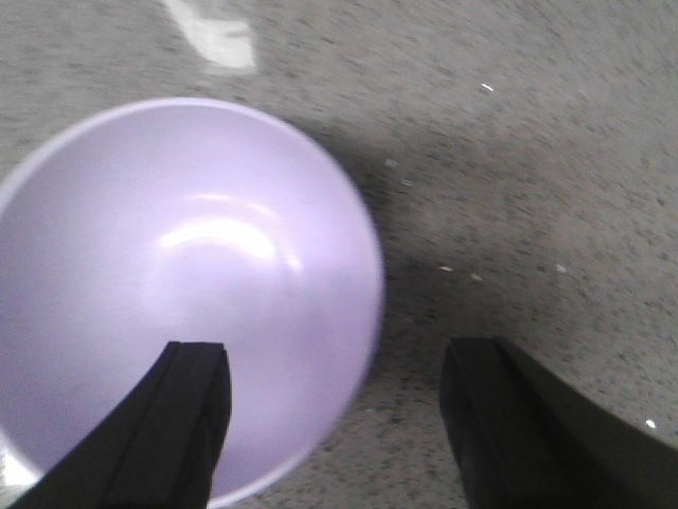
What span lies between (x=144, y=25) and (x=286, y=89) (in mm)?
71

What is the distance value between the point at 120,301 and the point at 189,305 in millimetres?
26

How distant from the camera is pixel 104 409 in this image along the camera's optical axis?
18.3cm

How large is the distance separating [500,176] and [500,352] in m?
0.157

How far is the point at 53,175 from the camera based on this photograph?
177 millimetres

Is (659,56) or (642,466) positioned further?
(659,56)

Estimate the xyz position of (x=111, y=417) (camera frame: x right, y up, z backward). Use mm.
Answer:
(-36, -29, -84)

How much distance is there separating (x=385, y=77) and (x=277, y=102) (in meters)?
0.052

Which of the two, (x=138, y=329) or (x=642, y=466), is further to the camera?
(x=138, y=329)

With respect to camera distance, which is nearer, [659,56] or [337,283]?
[337,283]

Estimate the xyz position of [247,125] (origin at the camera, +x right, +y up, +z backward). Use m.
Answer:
(-0.032, 0.040, -0.186)

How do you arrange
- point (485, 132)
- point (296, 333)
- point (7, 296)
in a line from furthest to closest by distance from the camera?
point (485, 132)
point (296, 333)
point (7, 296)

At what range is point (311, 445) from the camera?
164 mm

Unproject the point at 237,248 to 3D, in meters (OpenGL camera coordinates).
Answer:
(-0.042, -0.005, -0.219)

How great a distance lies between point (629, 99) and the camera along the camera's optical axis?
25.6 cm

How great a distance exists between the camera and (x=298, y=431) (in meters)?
0.171

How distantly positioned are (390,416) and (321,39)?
175mm

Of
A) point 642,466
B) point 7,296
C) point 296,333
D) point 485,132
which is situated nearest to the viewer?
point 642,466

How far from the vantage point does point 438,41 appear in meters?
0.253

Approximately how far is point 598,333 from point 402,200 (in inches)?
4.19

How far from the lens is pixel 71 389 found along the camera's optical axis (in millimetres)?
179

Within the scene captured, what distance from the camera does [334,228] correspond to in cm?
19.3

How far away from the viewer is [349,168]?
24.0 centimetres
